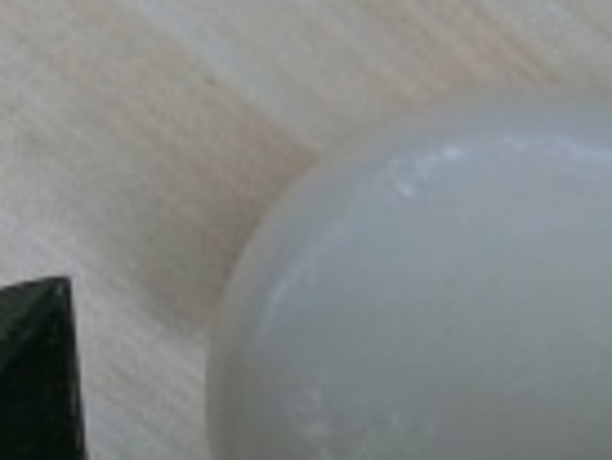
Operator: I need to know which is nearer the camera, pixel (171, 46) or the spot seen at (533, 404).
Robot: spot seen at (533, 404)
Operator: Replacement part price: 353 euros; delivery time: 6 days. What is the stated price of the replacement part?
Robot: 353 euros
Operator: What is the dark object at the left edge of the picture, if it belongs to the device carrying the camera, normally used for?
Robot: It is normally used for gripping and holding objects.
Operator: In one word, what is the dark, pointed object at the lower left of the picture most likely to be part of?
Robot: Gripper
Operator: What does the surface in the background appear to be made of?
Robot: It appears to be made of light-coloured wood or a wood-effect material.
Operator: how far is the spot seen at (533, 404) from pixel (194, 261) in real life
[millimetres] Just the number.
Robot: 52
